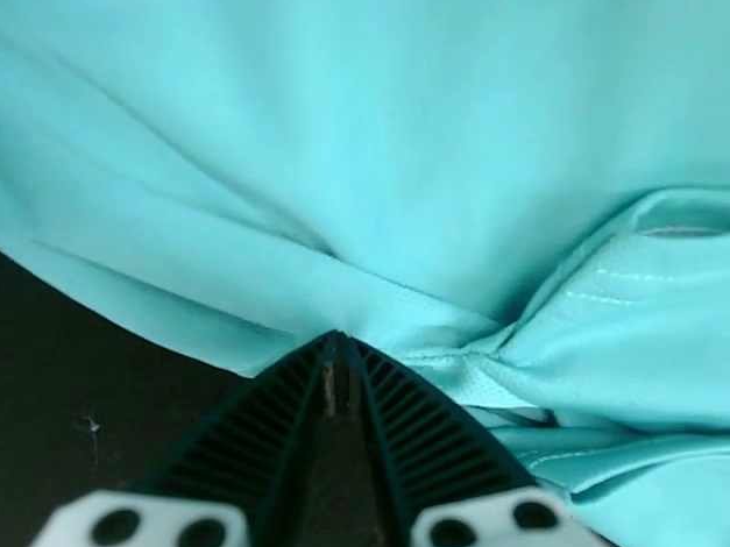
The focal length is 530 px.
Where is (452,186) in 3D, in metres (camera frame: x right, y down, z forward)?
(0.021, -0.021, 0.128)

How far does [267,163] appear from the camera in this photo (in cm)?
12.8

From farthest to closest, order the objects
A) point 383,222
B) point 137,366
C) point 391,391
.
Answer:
point 137,366 > point 383,222 > point 391,391

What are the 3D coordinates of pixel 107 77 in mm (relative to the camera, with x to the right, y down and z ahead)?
(-60, -45, 122)

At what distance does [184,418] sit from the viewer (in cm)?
17.2

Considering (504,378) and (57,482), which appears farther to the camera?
(57,482)

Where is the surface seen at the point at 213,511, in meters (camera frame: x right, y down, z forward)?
(-0.021, 0.033, 0.075)

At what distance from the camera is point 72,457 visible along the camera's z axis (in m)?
0.18

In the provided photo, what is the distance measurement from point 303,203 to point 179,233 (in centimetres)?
3.3

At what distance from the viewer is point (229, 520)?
0.07 m

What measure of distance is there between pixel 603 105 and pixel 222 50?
0.09m

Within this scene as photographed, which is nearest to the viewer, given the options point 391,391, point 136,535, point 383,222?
point 136,535

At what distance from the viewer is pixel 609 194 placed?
0.417 ft

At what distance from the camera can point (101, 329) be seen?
156 mm

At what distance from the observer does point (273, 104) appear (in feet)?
0.40

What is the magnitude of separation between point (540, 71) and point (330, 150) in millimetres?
50

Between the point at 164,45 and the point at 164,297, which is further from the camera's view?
the point at 164,297

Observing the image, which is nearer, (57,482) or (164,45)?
(164,45)

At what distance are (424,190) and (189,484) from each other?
8.2 centimetres

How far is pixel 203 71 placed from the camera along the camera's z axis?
0.395ft

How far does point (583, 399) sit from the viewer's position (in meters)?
0.14

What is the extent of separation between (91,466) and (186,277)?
0.305 feet
